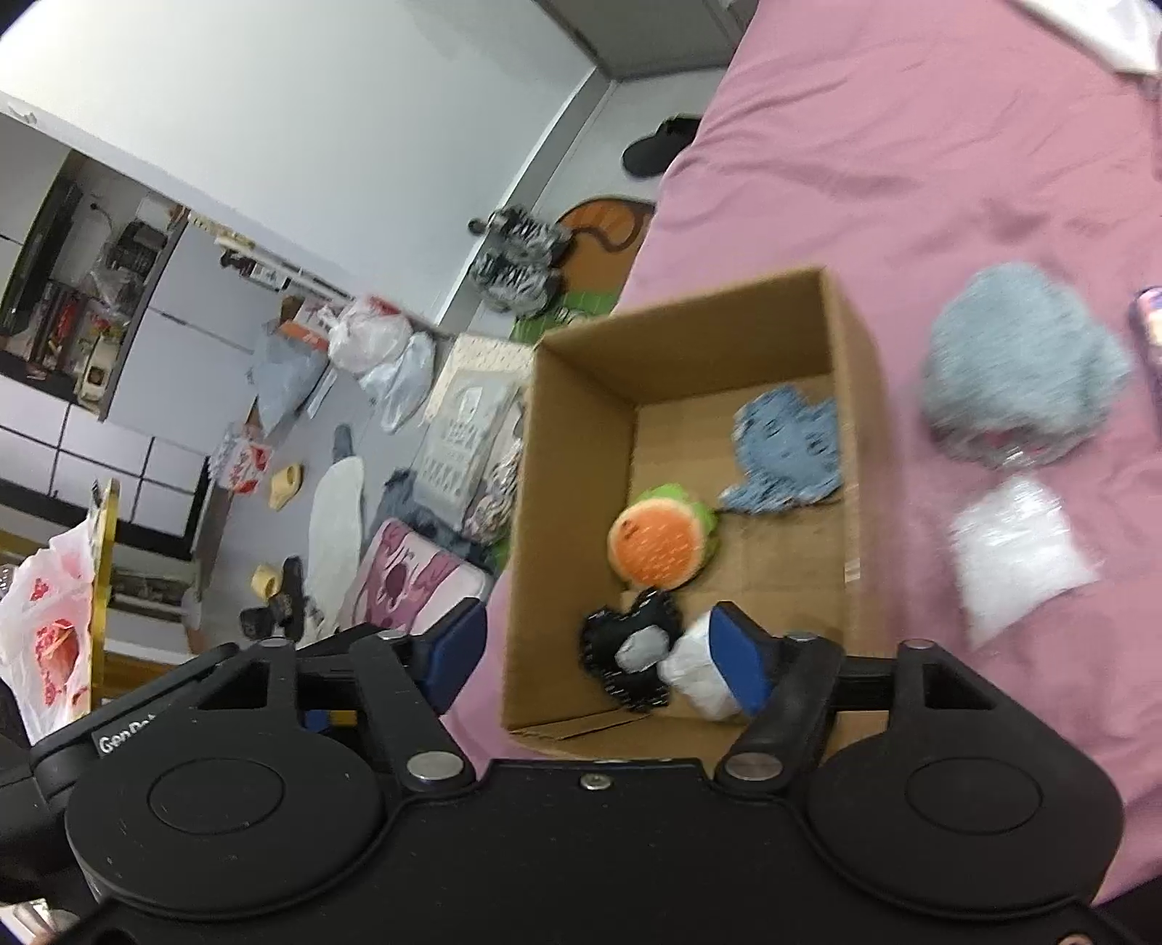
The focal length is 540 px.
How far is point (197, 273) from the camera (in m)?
1.572
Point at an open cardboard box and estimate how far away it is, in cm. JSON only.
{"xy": [698, 328], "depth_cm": 24.1}
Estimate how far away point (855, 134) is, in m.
0.284
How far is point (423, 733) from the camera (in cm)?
6.3
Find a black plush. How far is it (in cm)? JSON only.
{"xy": [629, 658], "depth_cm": 26.0}
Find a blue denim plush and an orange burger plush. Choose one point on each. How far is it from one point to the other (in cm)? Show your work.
Blue denim plush: at (789, 451), depth ~ 24.5 cm
Orange burger plush: at (659, 539), depth ~ 26.6 cm
Gap across the image ~ 7.3 cm
Depth gap = 26.6 - 24.5 = 2.1 cm
Straight-line distance = sqrt(gap across the image**2 + depth gap**2) = sqrt(7.3**2 + 2.1**2) = 7.6 cm
